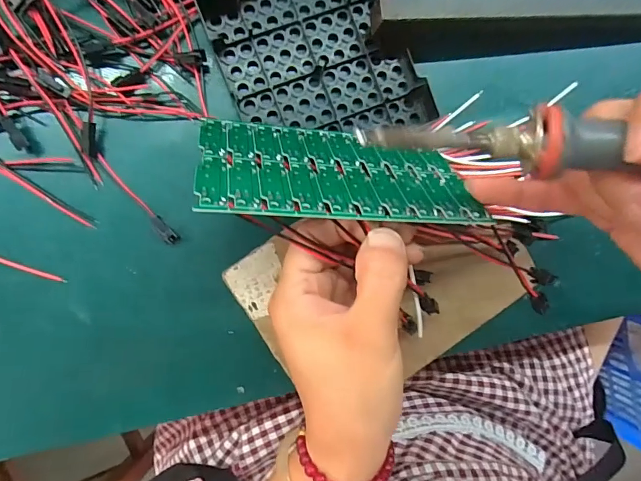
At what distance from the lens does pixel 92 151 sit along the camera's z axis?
0.820 ft

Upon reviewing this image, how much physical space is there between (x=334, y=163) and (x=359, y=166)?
1.4cm

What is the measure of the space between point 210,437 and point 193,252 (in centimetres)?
21.4

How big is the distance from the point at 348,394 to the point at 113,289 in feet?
0.516

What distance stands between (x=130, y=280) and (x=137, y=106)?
10.4 centimetres

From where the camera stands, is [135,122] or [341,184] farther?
[135,122]

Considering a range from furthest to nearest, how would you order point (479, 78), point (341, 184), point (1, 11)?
point (479, 78), point (1, 11), point (341, 184)

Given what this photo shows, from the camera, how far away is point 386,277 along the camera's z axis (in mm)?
187

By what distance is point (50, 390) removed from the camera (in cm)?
26.0

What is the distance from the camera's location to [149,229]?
0.259 m

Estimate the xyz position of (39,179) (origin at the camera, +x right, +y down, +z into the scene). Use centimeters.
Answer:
(-16.5, -3.6, 25.1)

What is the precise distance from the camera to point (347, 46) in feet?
0.893

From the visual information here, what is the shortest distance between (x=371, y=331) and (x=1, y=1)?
0.862ft

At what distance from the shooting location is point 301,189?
7.81 inches

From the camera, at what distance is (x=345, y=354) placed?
19.1 cm

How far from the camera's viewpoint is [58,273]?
0.252m

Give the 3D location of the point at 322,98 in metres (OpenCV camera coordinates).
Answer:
(0.001, -0.090, 0.271)

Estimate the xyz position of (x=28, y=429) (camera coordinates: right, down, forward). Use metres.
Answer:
(-0.177, 0.114, 0.259)

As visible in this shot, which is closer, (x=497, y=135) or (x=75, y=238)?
(x=497, y=135)

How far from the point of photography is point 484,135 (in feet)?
0.534

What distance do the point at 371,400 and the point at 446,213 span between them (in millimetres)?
94

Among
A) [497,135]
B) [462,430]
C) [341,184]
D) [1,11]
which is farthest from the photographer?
[462,430]

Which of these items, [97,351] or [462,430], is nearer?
[97,351]
